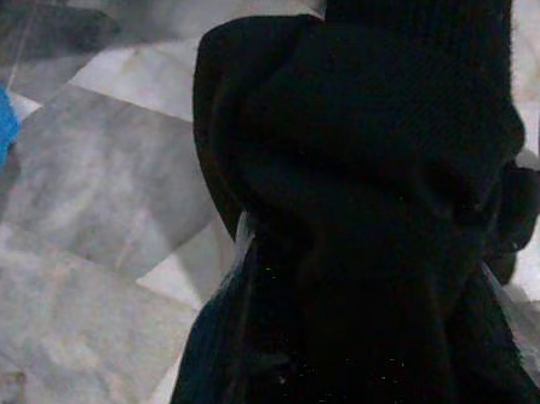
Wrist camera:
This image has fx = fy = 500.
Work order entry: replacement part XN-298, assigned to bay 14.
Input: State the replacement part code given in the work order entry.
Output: The replacement part code is XN-298.
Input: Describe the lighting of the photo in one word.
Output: Dim
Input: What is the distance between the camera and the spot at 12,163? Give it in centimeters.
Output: The depth is 101.7 centimetres.
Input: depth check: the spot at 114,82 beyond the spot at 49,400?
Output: yes
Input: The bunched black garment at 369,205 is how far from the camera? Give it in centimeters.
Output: Roughly 6.0 centimetres from the viewpoint.
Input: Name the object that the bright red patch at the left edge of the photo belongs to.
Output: The patch there is blue, not red.
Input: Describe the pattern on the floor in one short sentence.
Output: The floor has grey and white marble-like sections with cloudy mottling.
